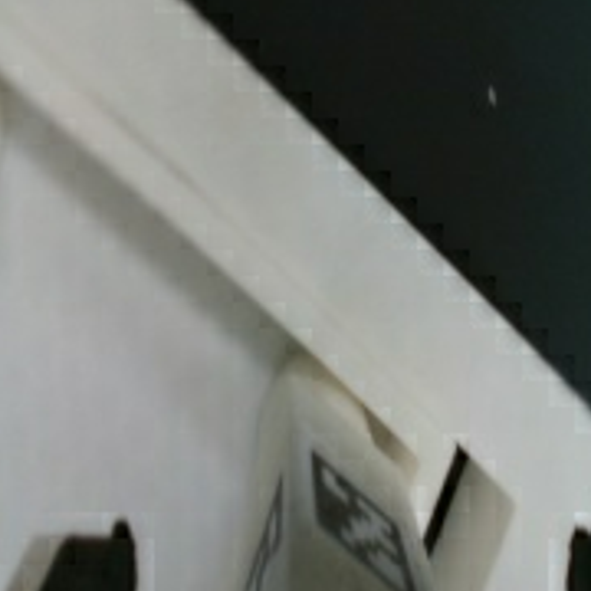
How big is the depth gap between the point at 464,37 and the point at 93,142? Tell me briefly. Roughly 2.5 cm.
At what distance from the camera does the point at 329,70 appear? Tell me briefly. Around 14.2 cm.
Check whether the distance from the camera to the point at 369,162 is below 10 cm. No
